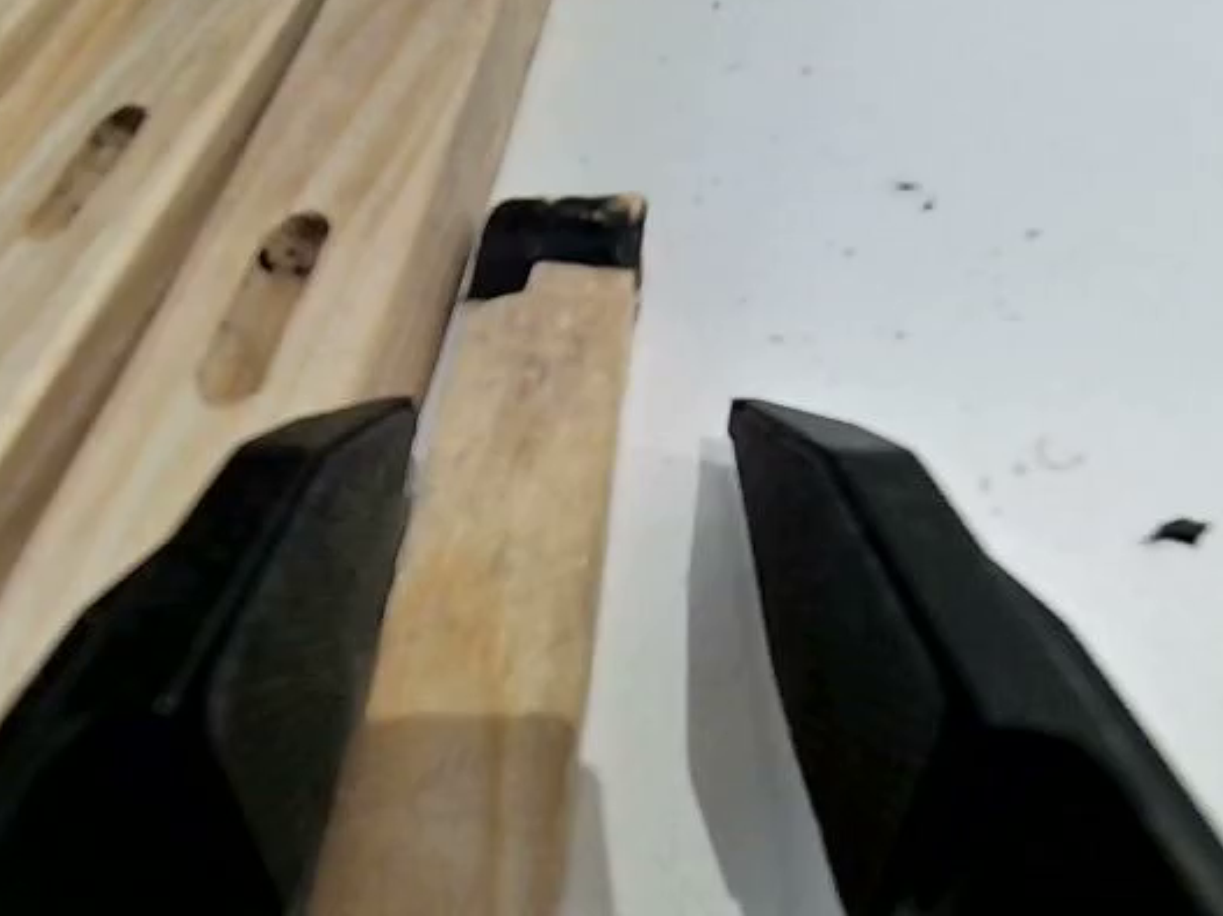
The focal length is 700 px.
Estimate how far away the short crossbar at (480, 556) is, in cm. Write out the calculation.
True size: about 2.6 cm
Opposite edges: (405, 539), (600, 583)
Size in pixels = sqrt((600 - 405)^2 + (583 - 539)^2) = 200 px
Distance from the camera = focal length * true size / size in pixels = 700 * 2.6 / 200 = 9.1 cm
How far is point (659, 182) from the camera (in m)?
0.130
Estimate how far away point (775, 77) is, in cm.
13.8
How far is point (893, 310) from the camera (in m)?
0.111
